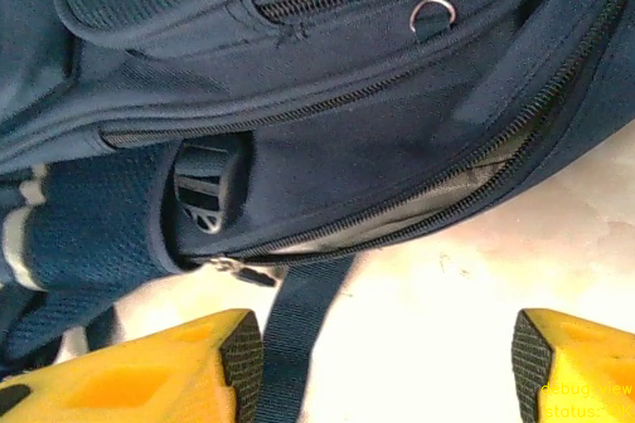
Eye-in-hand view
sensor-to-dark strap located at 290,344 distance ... 22.2 cm
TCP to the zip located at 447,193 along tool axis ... 8.0 cm
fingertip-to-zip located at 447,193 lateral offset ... right 2.2 cm
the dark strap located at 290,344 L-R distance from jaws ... left 4.3 cm
